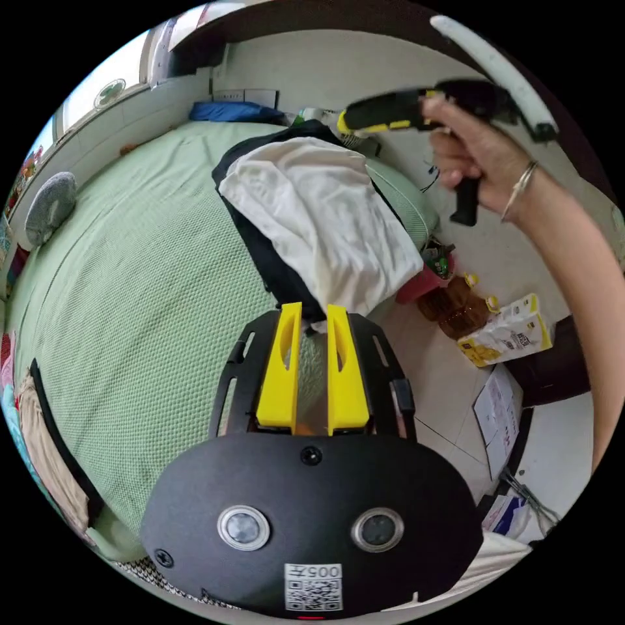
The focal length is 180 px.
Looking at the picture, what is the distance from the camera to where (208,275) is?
273 millimetres

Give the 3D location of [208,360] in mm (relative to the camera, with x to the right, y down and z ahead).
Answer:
(-158, 63, 235)

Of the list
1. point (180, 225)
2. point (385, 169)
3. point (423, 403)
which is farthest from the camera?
point (423, 403)

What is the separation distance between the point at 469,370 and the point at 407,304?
2.356 ft

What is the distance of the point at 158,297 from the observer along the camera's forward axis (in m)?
0.245

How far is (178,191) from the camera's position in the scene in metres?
0.343

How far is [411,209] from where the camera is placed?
0.463 meters

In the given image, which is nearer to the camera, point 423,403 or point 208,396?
point 208,396

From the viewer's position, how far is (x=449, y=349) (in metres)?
1.020

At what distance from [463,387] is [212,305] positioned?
4.809 feet

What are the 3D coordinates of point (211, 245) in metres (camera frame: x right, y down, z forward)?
(-0.195, -0.134, 0.294)

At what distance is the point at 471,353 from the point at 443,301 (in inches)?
19.23

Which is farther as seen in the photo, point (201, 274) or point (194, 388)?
point (201, 274)

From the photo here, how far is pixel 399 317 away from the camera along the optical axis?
998 mm

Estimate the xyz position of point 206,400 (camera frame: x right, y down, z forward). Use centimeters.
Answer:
(-15.6, 11.9, 21.6)

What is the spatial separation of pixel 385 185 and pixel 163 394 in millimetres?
753

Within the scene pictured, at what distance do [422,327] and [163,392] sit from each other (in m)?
1.206

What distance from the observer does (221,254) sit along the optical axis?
11.45 inches

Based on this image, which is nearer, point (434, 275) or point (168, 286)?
point (168, 286)

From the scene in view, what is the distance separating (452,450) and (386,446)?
1.420m

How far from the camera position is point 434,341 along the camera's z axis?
3.305 feet

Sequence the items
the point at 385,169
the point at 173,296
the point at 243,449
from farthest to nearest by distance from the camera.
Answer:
the point at 385,169, the point at 173,296, the point at 243,449

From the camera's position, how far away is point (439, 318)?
40.57 inches
